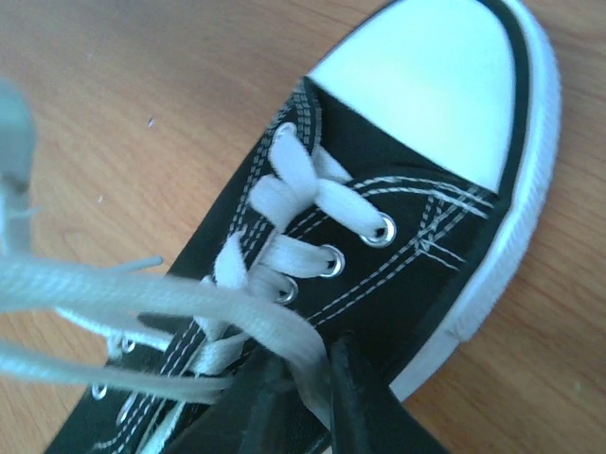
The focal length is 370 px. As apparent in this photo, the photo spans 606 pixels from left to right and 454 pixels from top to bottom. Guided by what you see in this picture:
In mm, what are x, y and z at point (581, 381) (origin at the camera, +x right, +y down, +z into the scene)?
(76, 42, 100)

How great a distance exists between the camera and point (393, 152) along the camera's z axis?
9.8cm

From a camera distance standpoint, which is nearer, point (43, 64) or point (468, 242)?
point (468, 242)

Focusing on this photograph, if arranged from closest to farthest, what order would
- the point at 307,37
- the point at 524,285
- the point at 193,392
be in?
1. the point at 193,392
2. the point at 524,285
3. the point at 307,37

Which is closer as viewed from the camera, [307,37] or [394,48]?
[394,48]

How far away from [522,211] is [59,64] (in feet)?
0.987

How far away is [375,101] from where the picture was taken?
10.2cm

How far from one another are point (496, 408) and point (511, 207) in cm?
5.9

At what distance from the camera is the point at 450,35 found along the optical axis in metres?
0.099

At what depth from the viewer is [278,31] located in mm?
180

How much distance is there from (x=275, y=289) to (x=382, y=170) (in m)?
0.043

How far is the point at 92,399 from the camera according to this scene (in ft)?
0.392

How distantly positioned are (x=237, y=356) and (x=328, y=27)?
0.147m

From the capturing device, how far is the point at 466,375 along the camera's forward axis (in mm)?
111

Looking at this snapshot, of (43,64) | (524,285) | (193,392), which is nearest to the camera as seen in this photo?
(193,392)

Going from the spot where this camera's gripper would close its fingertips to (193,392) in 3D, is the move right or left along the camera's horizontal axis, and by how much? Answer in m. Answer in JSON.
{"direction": "left", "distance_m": 0.026}

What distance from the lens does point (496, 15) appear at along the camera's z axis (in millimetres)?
96

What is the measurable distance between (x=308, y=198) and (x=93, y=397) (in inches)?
3.80

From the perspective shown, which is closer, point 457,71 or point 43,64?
point 457,71

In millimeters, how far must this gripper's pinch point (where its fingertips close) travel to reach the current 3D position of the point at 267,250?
30

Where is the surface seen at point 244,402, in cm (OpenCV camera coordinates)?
(-1.0, 2.9, 6.0)

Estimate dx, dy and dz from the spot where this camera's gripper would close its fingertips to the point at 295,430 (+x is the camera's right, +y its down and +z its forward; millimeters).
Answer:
(-3, 19, 0)

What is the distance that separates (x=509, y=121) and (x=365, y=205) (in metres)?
0.042

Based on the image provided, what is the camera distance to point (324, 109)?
0.354ft

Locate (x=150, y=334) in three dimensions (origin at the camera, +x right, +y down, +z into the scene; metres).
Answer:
(-0.040, 0.028, 0.097)

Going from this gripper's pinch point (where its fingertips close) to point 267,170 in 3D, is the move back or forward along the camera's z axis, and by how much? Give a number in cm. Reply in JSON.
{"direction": "forward", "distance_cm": 1.8}

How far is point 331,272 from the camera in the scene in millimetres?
103
